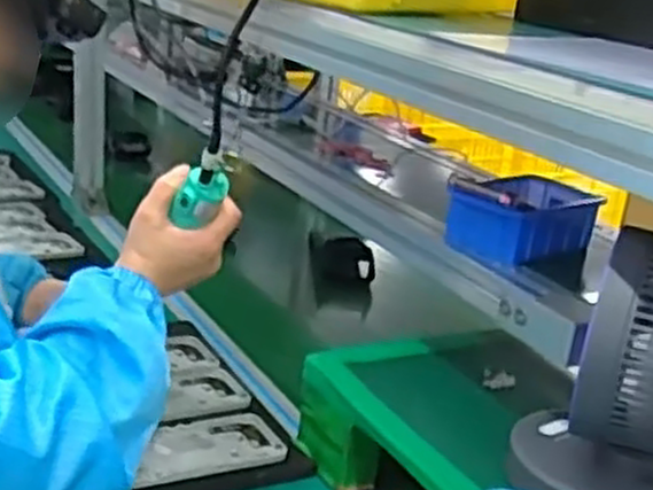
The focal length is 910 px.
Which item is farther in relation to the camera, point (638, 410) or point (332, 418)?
point (332, 418)

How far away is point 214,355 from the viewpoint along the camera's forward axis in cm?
103.7

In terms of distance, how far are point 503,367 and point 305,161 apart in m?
0.494

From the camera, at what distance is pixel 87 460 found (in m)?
0.692

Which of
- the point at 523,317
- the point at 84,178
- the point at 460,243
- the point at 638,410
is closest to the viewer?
the point at 638,410

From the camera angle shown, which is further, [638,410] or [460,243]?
[460,243]

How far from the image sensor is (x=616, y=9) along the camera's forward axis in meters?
0.842

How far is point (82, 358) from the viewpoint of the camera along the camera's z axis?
728mm

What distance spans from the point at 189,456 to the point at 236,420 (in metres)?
0.079

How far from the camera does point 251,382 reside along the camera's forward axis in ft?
3.309

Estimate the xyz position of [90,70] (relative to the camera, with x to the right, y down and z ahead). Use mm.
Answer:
(-374, -275, 1448)

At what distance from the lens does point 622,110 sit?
58.4 centimetres

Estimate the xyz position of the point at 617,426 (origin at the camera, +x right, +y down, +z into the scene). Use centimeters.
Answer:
(20.4, 12.7, 63.4)

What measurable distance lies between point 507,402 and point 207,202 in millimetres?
342

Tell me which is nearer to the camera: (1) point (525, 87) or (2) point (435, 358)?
(1) point (525, 87)

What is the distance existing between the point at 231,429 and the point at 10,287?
29.3 cm

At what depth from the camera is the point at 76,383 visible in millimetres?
706

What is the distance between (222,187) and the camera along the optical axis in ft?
2.601

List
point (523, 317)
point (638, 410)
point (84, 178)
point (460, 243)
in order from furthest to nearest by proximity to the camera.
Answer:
point (84, 178) > point (460, 243) > point (523, 317) > point (638, 410)

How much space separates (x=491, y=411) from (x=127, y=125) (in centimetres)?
127.5

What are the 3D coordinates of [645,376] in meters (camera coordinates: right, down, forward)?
(0.221, 0.092, 0.630)

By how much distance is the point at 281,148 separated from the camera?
1294 mm

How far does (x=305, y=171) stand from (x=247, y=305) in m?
0.568
